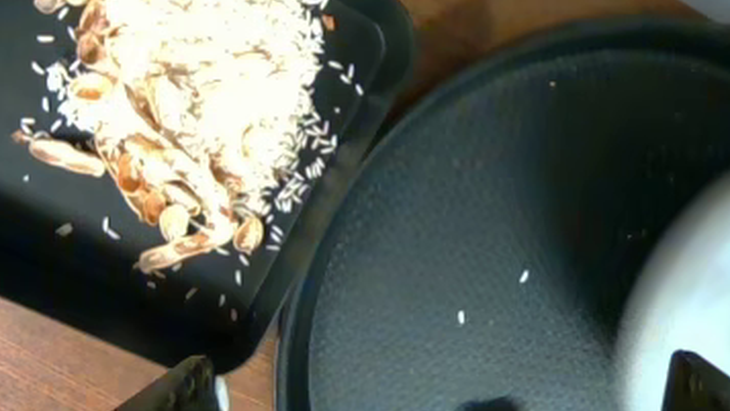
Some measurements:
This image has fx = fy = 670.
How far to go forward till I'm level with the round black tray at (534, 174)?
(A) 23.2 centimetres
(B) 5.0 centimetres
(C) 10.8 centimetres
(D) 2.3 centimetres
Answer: A
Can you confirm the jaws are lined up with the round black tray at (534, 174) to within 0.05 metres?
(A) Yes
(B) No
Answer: B
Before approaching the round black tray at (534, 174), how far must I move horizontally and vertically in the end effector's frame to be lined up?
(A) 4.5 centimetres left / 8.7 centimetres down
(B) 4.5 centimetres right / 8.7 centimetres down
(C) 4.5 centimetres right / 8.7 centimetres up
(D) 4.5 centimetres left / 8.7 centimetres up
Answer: B
